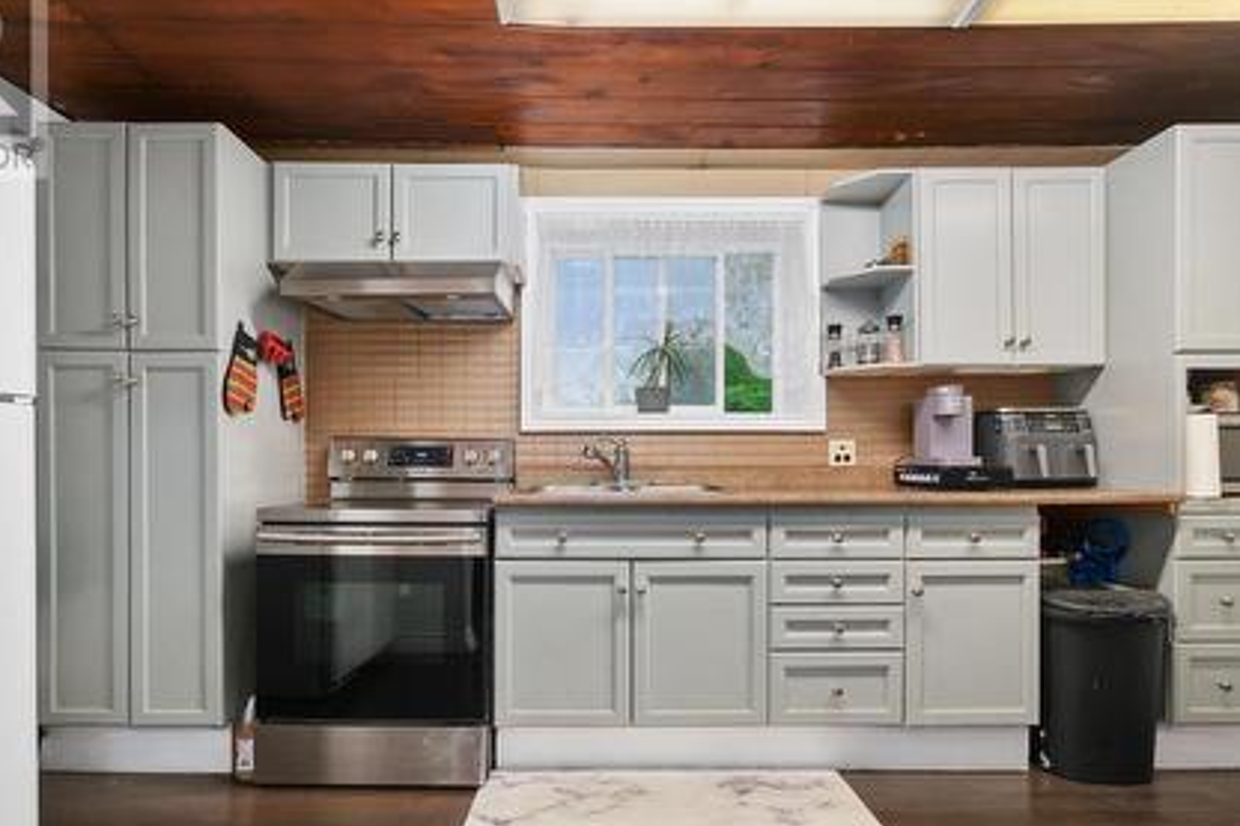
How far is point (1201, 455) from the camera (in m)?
2.814
